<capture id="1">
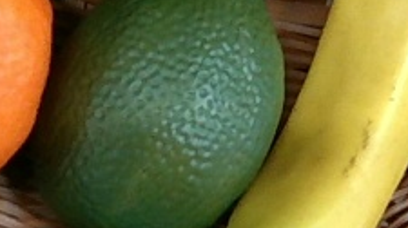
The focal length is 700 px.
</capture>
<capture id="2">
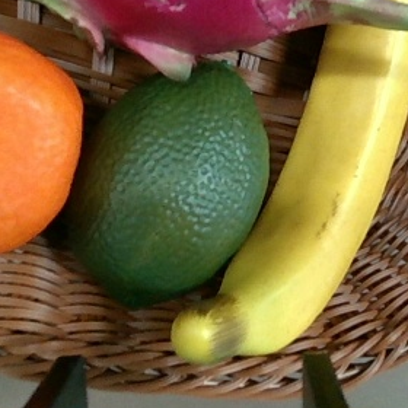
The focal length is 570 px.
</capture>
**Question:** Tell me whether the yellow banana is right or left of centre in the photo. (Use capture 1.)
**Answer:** right

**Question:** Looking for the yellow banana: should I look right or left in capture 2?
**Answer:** right

